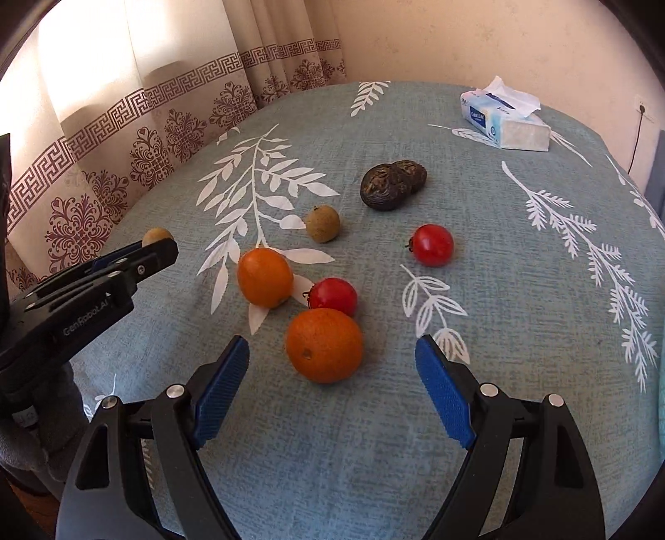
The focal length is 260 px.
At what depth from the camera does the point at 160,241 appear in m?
0.140

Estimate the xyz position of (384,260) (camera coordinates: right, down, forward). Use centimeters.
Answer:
(3.8, -0.8, 17.7)

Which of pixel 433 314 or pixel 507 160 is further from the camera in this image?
pixel 507 160

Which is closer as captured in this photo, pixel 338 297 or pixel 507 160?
pixel 338 297

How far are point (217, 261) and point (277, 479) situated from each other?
0.582 ft

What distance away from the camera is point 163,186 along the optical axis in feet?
1.054

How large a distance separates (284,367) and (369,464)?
73 millimetres

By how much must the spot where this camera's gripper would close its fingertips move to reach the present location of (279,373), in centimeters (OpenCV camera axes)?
(-3.0, 2.2, 0.9)

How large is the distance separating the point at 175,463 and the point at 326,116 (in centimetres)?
47.1

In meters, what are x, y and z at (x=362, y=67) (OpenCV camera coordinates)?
(0.144, -0.895, 0.842)

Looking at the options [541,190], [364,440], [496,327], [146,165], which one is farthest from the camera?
[146,165]

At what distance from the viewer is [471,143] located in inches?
10.04

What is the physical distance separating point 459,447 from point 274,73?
30.90 inches

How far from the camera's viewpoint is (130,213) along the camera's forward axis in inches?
10.95

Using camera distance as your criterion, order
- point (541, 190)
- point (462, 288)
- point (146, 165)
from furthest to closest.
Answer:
point (146, 165) → point (541, 190) → point (462, 288)

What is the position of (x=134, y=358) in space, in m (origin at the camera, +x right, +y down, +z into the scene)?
(-0.162, 0.071, 0.157)

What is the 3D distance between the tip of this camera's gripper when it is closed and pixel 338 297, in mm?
27

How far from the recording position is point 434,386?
87 millimetres

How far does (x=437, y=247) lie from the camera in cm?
15.1

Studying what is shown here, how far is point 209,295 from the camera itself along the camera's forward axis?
7.41 inches

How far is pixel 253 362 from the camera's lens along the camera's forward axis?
0.474 ft

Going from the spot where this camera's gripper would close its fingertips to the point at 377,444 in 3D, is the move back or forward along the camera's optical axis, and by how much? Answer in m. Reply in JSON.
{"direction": "back", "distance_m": 0.026}

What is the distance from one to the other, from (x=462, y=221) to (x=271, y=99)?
607mm

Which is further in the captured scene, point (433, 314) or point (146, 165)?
point (146, 165)

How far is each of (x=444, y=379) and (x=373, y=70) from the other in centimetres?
119.8

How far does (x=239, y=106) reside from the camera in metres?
0.489

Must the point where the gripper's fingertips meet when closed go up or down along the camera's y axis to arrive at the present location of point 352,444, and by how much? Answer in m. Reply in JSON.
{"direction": "down", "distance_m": 0.049}
